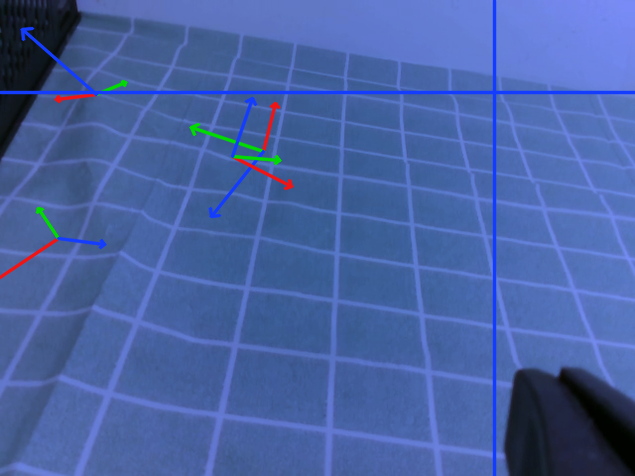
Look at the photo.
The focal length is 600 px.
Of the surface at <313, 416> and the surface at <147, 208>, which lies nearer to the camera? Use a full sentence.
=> Measured from the camera, the closer of the surface at <313, 416> and the surface at <147, 208> is the surface at <313, 416>.
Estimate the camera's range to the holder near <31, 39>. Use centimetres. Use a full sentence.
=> The holder near <31, 39> sits 41.0 cm from the camera.
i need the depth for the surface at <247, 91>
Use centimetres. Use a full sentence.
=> The surface at <247, 91> is at a depth of 45.9 cm.
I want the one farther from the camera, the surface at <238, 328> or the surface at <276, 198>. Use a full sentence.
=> Checking the surface at <238, 328> against the surface at <276, 198>, the farther from the camera turns out to be the surface at <276, 198>.
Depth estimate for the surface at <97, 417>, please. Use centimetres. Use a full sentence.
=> Seen from the camera, the surface at <97, 417> lies at a depth of 24.4 cm.
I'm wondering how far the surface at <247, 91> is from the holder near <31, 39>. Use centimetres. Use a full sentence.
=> The surface at <247, 91> lies at a distance from the holder near <31, 39> of about 15.1 cm.
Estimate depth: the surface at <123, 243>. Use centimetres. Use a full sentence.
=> The surface at <123, 243> sits 31.7 cm from the camera.
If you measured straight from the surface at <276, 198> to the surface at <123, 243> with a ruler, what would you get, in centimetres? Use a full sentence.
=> The surface at <276, 198> and the surface at <123, 243> are 9.8 cm apart.
